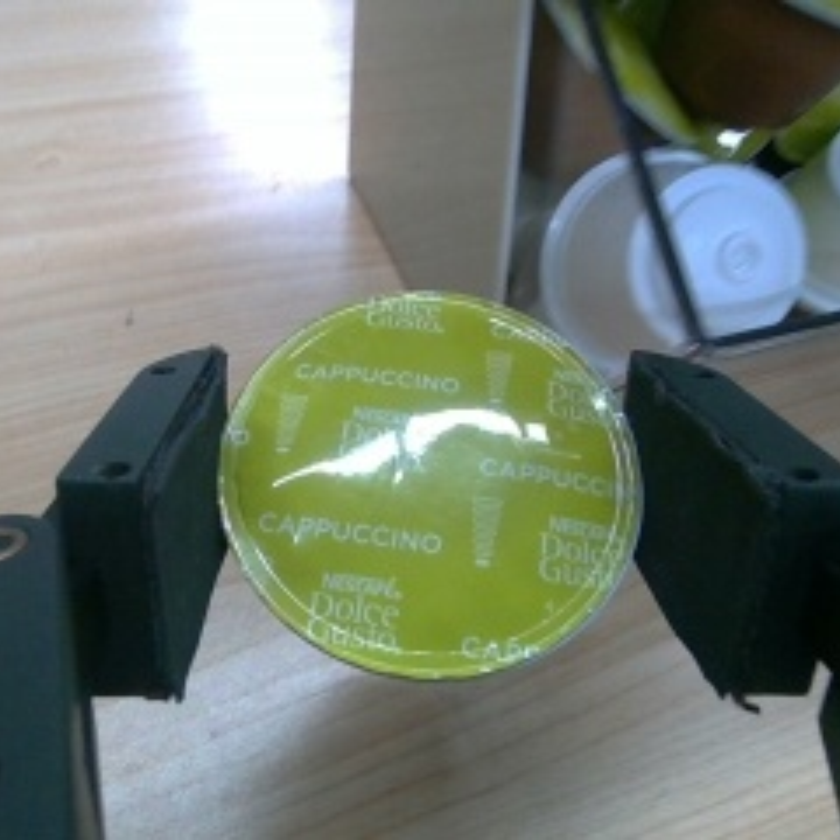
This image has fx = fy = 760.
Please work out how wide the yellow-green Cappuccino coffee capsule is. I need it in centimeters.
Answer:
4.9
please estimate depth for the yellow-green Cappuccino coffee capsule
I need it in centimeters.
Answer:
8.8
